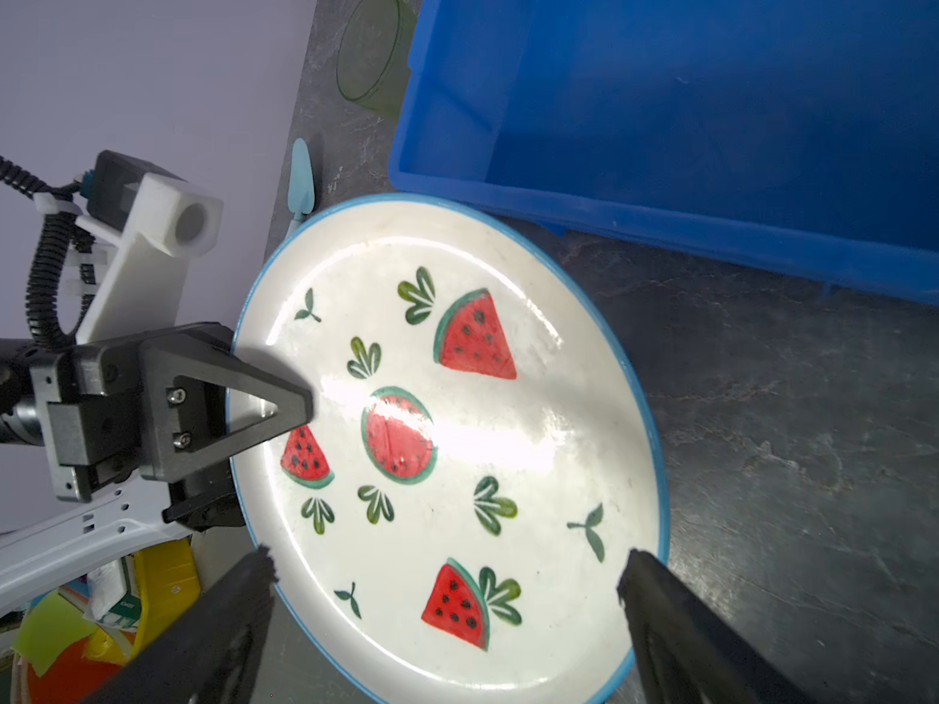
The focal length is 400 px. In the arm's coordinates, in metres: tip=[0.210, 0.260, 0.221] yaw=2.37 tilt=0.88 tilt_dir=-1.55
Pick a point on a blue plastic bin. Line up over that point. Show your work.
Blue plastic bin: at (777, 135)
Where the gripper would land: (562, 511)
Offset right in the picture ≈ 0.069 m
Offset up in the picture ≈ 0.170 m
Picture right, in the arm's axes = (cos(yaw), sin(yaw)) = (cos(2.37), sin(2.37)) = (-0.717, 0.697)
Picture up, in the arm's axes = (-sin(yaw), cos(yaw)) = (-0.697, -0.717)
Move = offset right × picture right + offset up × picture up = 0.069 × (-0.717, 0.697) + 0.170 × (-0.697, -0.717) = (-0.168, -0.074) m
Goal = tip + move = (0.210, 0.260) + (-0.168, -0.074) = (0.042, 0.186) m
Distance to move = √((-0.168)² + (-0.074)²) = 0.184 m
Lined up before moving (within 0.02 m)? 0.184 ≥ 0.02, so no
